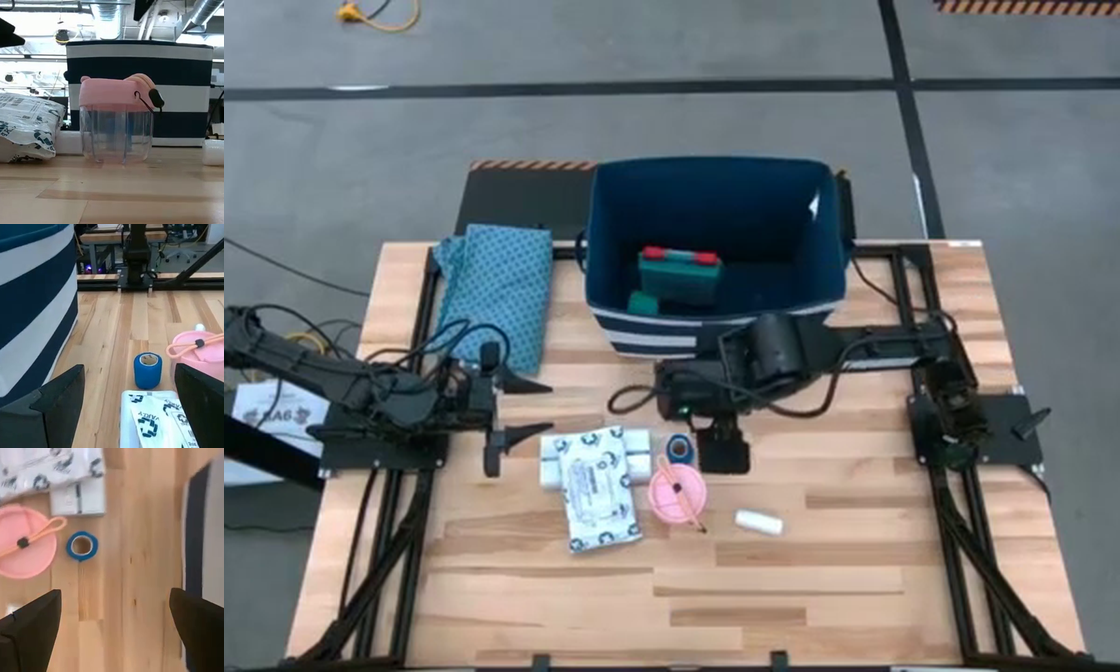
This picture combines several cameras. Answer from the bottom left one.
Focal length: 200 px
Is the gripper to the left of the blue roll at column 81, row 546 in the image? (Y/N)
Answer:
N.
How far does the TCP still need to travel forward to reach the level of the blue roll at column 81, row 546? Use a full sentence.
Answer:
Projected onto the approach axis, the distance from the fingertips to the blue roll at column 81, row 546 comes to 205 millimeters.
